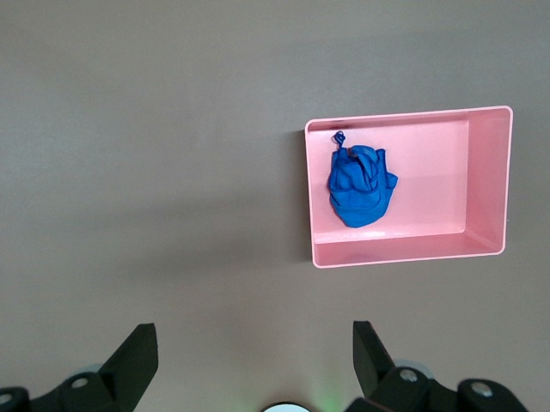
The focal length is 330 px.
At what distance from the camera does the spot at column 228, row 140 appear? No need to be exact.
The spot at column 228, row 140 sits about 61 centimetres away.

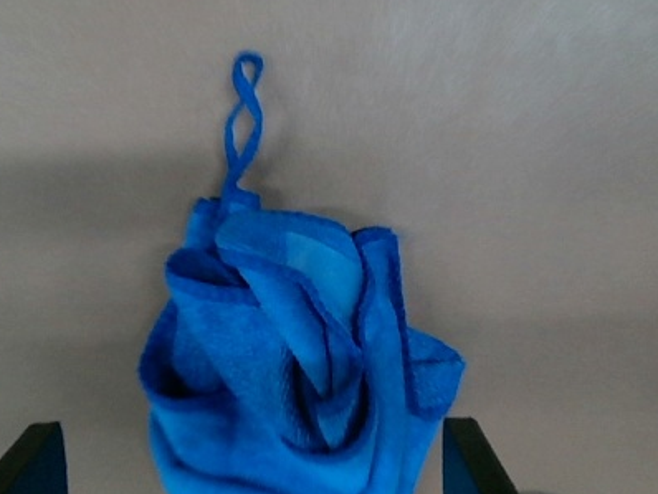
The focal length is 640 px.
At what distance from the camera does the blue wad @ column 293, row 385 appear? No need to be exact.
The blue wad @ column 293, row 385 sits about 22 centimetres away.

